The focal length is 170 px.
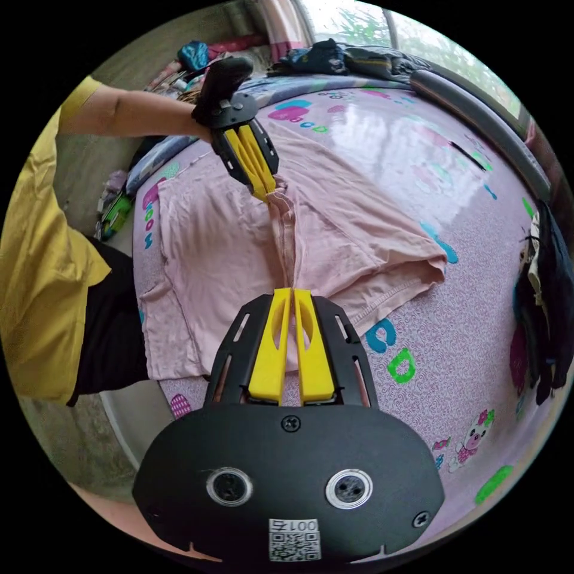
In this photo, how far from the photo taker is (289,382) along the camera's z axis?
259 mm

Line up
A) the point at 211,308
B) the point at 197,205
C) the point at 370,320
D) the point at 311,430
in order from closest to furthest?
1. the point at 311,430
2. the point at 370,320
3. the point at 211,308
4. the point at 197,205

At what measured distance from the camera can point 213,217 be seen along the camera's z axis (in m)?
0.380

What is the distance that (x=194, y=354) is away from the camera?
0.302 m

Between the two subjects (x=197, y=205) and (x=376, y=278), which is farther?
(x=197, y=205)

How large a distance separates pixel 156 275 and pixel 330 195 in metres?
0.492

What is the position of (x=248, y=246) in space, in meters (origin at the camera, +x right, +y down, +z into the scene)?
(-0.083, -0.097, 0.342)

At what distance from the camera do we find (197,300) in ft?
1.091

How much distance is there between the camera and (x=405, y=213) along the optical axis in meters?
0.290

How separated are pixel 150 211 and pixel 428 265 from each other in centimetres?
86.9

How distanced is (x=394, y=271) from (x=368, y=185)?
0.733 feet

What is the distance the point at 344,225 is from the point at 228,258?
25.2 cm

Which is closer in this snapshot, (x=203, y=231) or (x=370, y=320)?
(x=370, y=320)

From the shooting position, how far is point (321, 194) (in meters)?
0.334

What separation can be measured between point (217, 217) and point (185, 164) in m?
0.477

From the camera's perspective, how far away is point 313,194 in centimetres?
33.5

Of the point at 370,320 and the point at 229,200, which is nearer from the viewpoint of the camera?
the point at 370,320

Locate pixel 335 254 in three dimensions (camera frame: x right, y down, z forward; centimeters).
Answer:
(8.4, -6.6, 28.4)

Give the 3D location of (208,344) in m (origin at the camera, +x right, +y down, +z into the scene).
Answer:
(-0.154, 0.103, 0.299)

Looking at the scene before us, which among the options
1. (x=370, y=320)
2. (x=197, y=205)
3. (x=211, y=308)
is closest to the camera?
(x=370, y=320)

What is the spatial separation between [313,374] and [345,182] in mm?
414

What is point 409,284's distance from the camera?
9.98 inches

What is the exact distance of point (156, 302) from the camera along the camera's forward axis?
359 millimetres
